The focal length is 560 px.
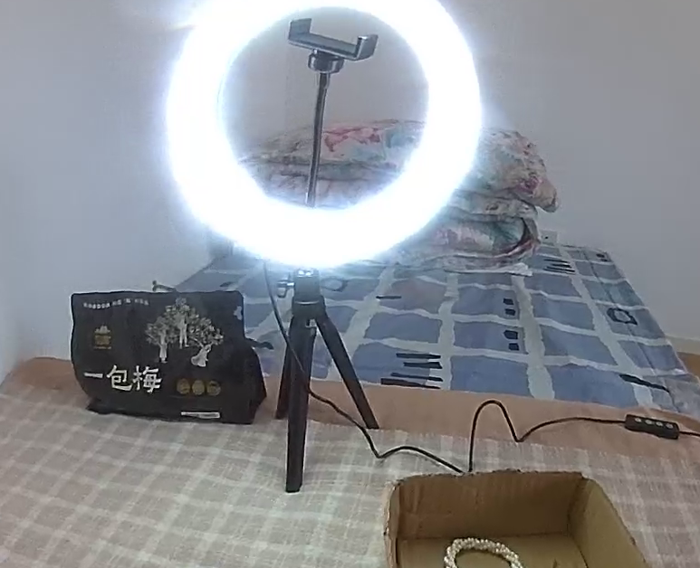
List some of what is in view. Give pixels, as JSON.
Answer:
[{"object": "ring light tripod", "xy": [299, 379]}]

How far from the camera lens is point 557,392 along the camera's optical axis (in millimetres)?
698

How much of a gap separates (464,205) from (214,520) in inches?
35.94

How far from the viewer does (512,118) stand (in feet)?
5.157

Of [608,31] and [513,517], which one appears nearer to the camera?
[513,517]

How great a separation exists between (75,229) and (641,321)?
41.86 inches

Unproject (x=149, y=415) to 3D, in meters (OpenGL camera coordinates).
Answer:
(-0.243, -0.144, -0.626)

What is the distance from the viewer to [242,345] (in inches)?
23.42

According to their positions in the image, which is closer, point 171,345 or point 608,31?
point 171,345

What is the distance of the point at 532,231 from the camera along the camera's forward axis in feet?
3.908

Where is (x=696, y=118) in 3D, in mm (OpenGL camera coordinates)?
(993, 568, -1410)

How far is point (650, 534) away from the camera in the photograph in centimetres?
40.9

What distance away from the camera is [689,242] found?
1.518m

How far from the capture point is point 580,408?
63.0 centimetres

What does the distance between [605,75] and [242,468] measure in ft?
4.904

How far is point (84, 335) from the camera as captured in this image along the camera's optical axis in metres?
0.629

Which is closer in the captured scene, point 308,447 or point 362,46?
point 362,46

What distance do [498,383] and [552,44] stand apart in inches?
47.46
